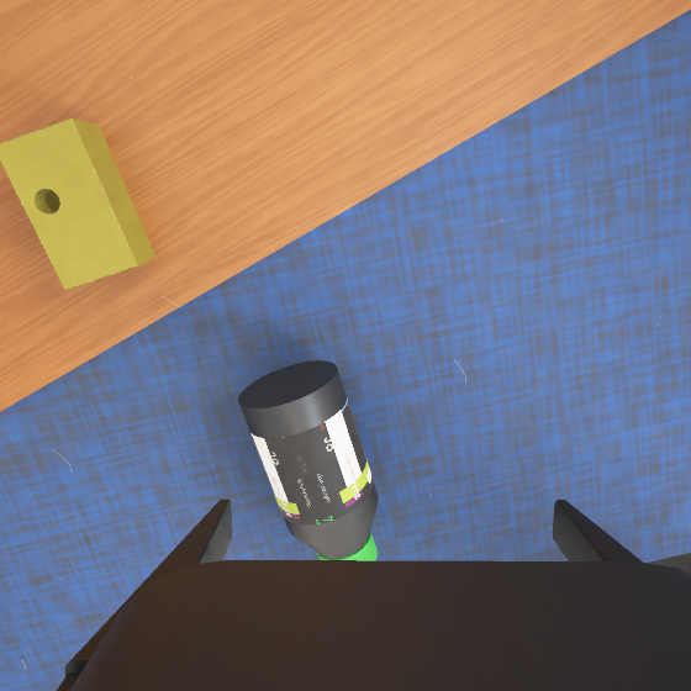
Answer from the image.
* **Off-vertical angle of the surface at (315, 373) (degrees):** 0°
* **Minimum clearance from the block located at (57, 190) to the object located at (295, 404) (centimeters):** 7.3 cm
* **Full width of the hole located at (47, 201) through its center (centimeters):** 1.0 cm
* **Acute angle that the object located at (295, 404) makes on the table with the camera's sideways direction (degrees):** 74°
